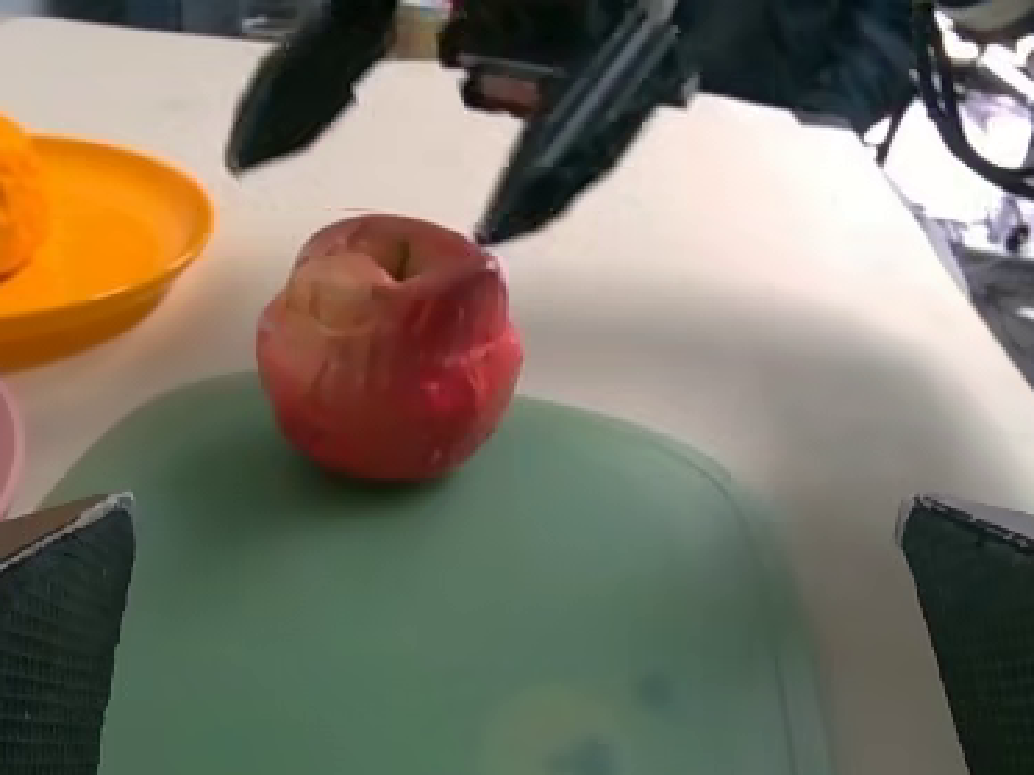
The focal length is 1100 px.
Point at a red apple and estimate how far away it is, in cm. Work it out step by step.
Position in the image: (393, 351)
Edges: (322, 465), (460, 236)
Size in the image = sqrt((460 - 322)^2 + (465 - 236)^2) = 267 px
Physical size ≈ 7.4 cm
Distance from the camera = focal length * physical size / size in the image = 1100 * 7.4 / 267 = 30.5 cm
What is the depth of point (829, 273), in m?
0.508
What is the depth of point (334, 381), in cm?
29.3
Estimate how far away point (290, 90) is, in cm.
31.2
